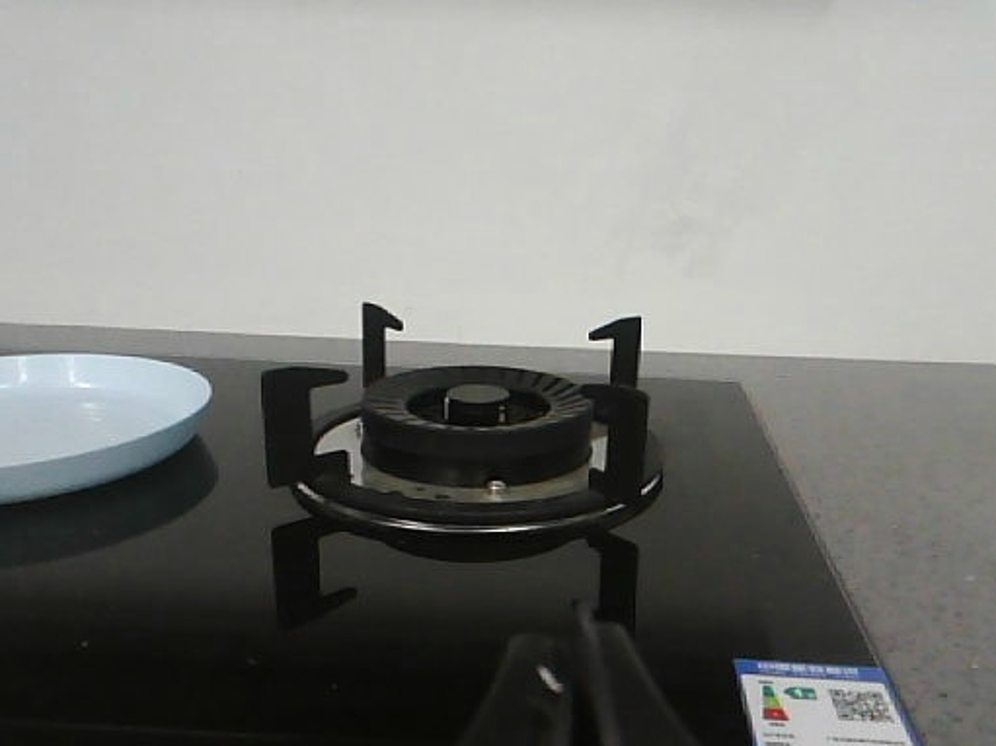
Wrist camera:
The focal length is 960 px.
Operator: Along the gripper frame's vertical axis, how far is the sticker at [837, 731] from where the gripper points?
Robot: down by 3.9 inches
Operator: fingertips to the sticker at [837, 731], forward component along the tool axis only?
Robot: ~4.9 inches
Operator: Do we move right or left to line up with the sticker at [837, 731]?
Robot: right
